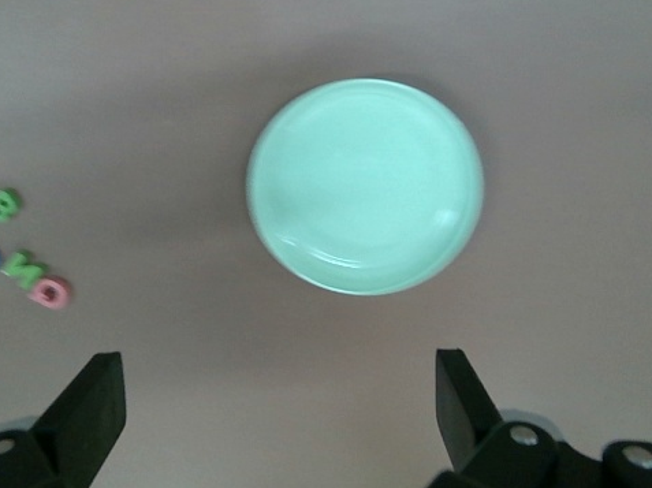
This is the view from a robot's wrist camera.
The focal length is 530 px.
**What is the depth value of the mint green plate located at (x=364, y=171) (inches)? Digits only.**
18.8

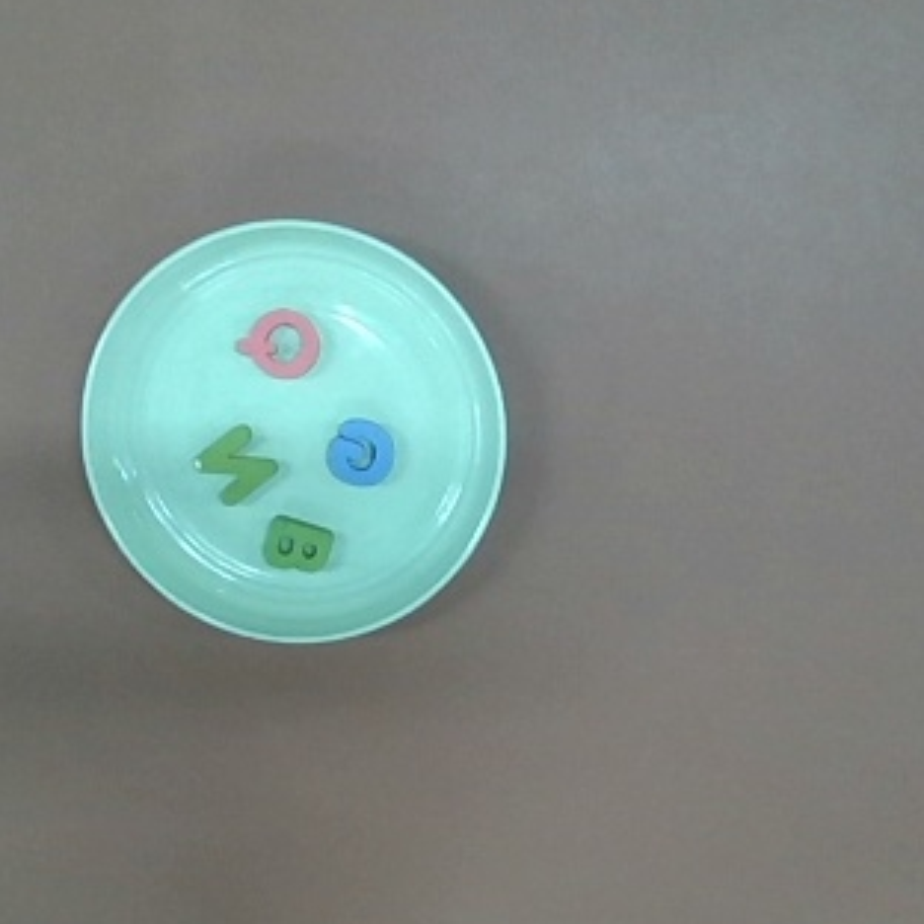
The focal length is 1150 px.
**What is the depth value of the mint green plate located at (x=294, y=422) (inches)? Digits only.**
21.9

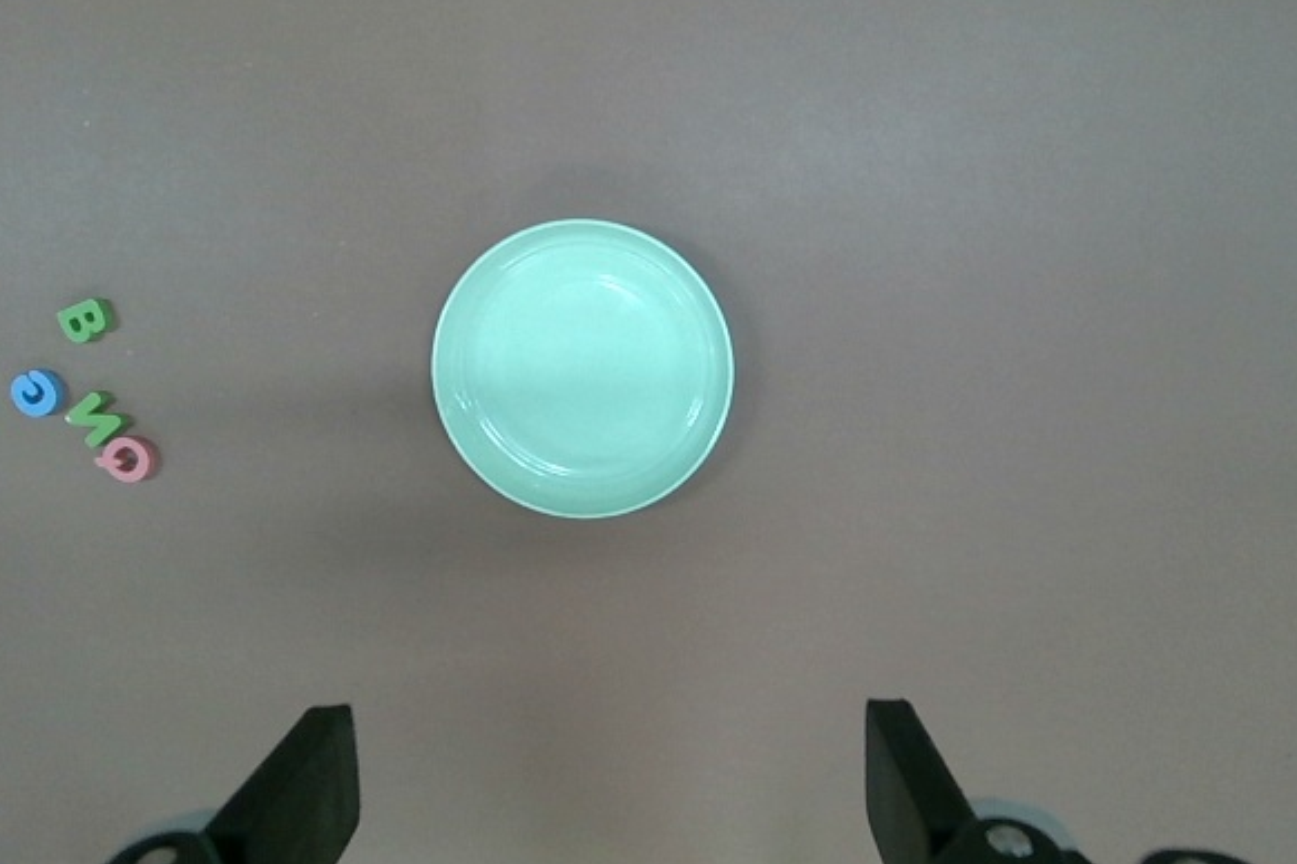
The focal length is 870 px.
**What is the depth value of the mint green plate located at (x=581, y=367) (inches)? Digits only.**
23.2

